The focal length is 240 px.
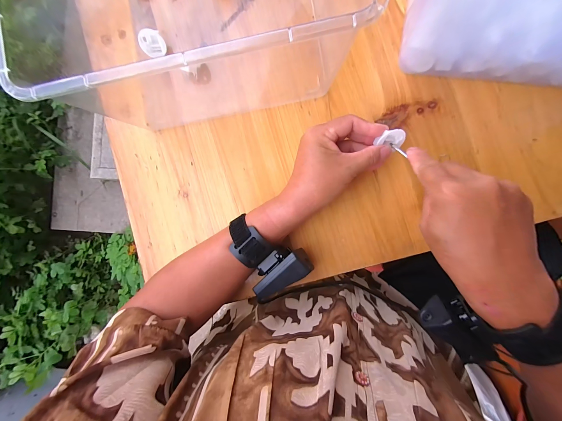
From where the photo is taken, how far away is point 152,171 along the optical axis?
12.92 inches

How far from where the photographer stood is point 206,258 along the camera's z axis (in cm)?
25.5

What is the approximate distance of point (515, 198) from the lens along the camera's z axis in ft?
0.594

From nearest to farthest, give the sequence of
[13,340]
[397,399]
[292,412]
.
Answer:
[292,412] → [397,399] → [13,340]

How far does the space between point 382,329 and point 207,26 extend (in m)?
0.453

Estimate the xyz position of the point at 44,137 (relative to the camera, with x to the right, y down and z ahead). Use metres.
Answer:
(-1.263, -0.393, 1.282)

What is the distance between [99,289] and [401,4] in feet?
5.434

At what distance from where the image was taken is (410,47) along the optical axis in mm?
260

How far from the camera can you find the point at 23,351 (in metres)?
1.194

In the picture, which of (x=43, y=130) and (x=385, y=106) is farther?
(x=43, y=130)

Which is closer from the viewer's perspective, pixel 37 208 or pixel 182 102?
pixel 182 102

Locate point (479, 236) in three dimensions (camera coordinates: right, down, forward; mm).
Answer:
(151, 20, 183)

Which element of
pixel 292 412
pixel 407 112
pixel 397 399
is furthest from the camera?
pixel 407 112

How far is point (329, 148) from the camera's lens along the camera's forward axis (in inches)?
9.67

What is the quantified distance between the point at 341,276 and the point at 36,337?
5.613 ft

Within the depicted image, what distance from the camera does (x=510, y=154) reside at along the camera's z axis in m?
0.283

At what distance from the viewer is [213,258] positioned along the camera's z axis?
255 millimetres

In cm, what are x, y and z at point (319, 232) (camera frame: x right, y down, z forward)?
(4.9, 2.8, 30.5)

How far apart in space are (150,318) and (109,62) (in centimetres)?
35.0

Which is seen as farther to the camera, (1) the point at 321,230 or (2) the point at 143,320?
(1) the point at 321,230

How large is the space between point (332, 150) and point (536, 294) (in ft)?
0.637

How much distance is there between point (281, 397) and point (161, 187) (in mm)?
280

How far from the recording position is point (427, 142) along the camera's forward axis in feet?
0.966
